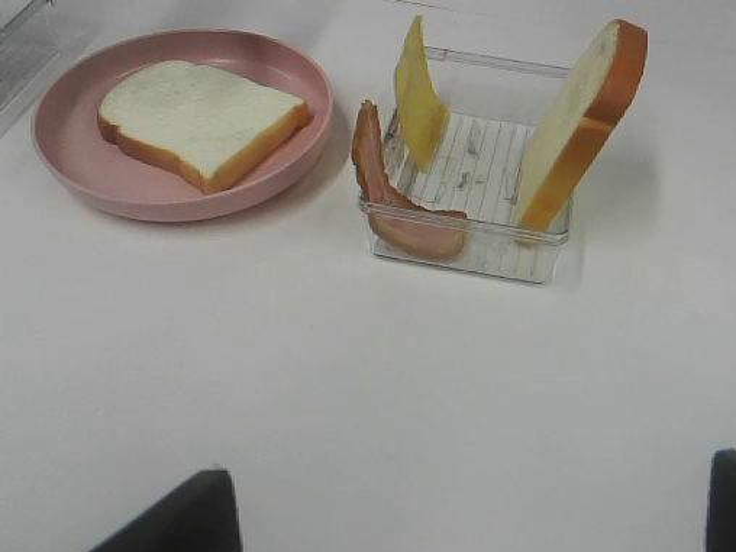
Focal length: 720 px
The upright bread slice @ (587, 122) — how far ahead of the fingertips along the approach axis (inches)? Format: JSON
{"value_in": 13.1}

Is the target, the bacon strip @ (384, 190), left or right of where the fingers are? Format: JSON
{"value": "left"}

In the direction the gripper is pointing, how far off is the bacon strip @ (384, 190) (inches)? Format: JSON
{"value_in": 14.3}

